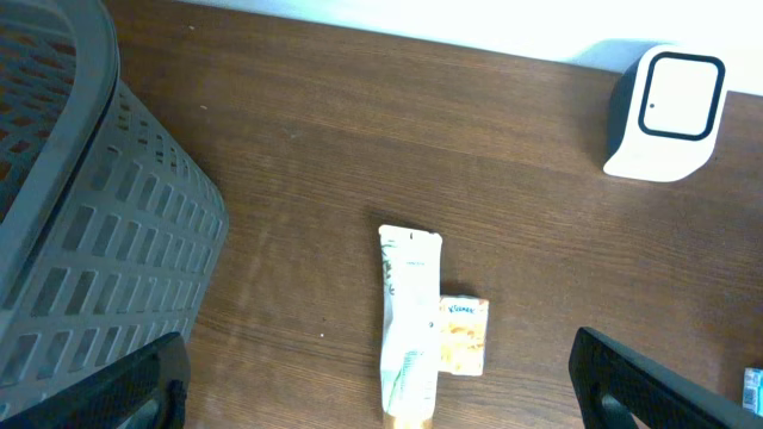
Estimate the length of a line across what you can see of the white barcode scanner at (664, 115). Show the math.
Actual size ≈ 14.2 cm
Opposite edges: (655, 180), (675, 47)
Size in the image = sqrt((675 - 655)^2 + (180 - 47)^2) = 134 px
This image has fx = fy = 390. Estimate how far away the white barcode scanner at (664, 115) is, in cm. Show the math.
Distance from the camera = focal length * actual size / size in the image = 390 * 14.2 / 134 = 41.3 cm
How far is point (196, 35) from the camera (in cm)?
53.3
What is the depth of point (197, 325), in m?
0.435
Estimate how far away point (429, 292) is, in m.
0.397
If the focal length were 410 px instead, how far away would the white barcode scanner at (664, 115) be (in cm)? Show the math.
Distance from the camera = focal length * actual size / size in the image = 410 * 14.2 / 134 = 43.4 cm
